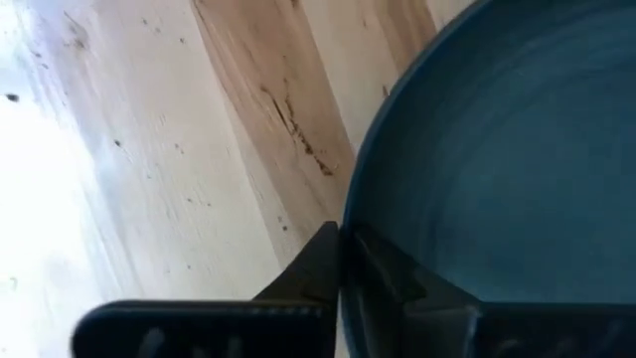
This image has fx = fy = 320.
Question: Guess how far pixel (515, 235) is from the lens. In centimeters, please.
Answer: 11.7

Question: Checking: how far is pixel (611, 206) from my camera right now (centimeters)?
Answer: 11.1

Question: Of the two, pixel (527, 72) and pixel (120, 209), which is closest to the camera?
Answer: pixel (527, 72)

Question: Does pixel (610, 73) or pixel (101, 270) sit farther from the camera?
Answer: pixel (101, 270)

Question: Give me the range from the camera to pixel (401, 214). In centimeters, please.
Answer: 11.7

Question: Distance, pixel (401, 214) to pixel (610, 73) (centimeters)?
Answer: 8.4

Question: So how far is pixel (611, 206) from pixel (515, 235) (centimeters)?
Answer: 3.3

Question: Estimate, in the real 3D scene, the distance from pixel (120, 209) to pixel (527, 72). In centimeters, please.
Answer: 17.4

